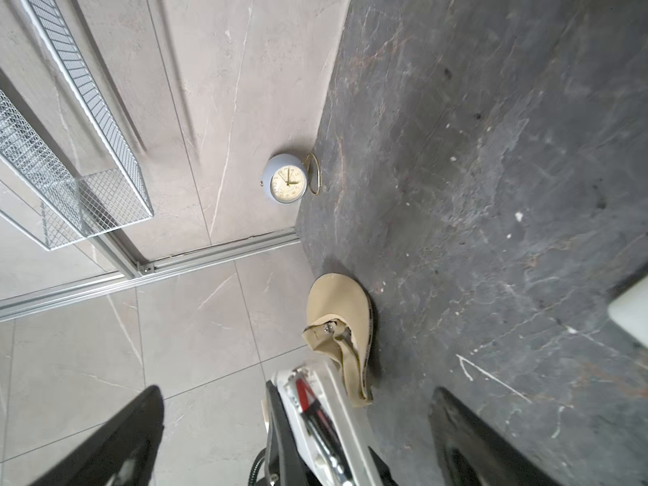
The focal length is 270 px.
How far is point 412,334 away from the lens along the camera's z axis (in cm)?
36.3

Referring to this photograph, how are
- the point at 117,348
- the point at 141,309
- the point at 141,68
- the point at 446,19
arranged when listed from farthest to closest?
the point at 141,309
the point at 117,348
the point at 141,68
the point at 446,19

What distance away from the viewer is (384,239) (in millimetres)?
369

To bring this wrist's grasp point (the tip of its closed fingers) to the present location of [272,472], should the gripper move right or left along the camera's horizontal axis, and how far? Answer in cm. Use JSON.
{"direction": "left", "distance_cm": 2.6}

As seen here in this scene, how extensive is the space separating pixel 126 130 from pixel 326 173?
0.311m

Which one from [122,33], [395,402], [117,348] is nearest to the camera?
[122,33]

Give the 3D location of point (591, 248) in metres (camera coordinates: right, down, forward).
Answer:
(0.159, 0.003, 0.181)

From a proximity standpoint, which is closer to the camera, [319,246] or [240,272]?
[319,246]

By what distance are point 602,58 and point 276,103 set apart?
0.374 m

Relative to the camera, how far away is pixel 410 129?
0.942 ft

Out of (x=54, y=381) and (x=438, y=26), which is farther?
(x=54, y=381)

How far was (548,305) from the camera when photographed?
0.210 metres

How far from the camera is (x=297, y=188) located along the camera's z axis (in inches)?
20.35

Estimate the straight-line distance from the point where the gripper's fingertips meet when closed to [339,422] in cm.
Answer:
2.2

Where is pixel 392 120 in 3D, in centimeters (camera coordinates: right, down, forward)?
(7.3, -12.6, 30.6)

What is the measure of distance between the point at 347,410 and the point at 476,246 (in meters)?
0.199

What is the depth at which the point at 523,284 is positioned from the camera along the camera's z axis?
0.221 m

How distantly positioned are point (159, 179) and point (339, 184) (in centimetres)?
31.8

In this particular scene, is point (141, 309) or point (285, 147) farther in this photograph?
point (141, 309)

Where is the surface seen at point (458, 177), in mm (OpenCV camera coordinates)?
(116, -54, 250)

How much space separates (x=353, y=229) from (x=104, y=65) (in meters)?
0.378

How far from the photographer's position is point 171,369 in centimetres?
58.6

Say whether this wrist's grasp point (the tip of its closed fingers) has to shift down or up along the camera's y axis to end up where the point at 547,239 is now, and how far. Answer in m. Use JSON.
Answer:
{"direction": "up", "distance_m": 0.053}

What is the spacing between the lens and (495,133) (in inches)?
8.44

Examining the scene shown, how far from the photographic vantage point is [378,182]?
1.164ft

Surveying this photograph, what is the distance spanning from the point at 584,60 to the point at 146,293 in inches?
31.11

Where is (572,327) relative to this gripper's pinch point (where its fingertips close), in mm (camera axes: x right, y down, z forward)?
(176, 2, 106)
